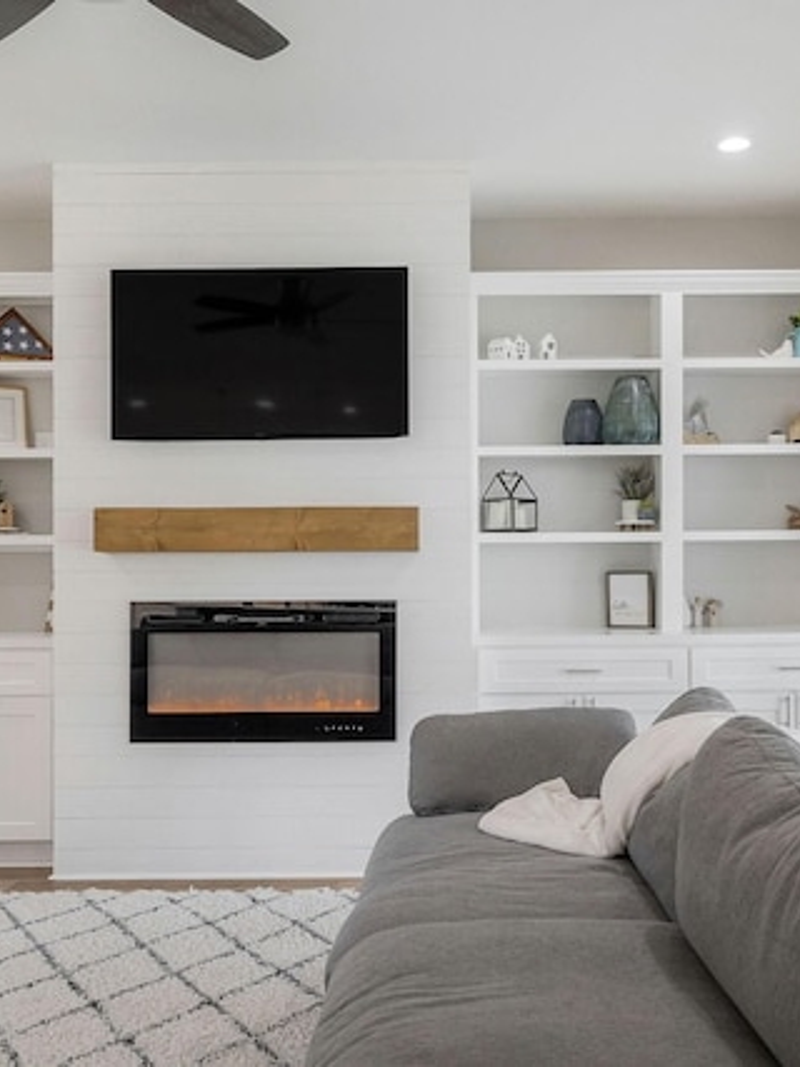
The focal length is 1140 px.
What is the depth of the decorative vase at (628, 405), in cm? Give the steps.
Edge pixels: (631, 373), (631, 445)
Physical size ≈ 29.9 cm
Apparent size = 445 - 373 = 72 px
Distance from the camera = focal length × physical size / apparent size = 1140 × 29.9 / 72 = 473.4 cm
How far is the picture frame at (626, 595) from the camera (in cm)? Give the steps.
Edge pixels: (629, 569), (629, 629)
Physical size ≈ 25.9 cm
Apparent size = 629 - 569 = 60 px
Distance from the camera = focal length × physical size / apparent size = 1140 × 25.9 / 60 = 492.1 cm
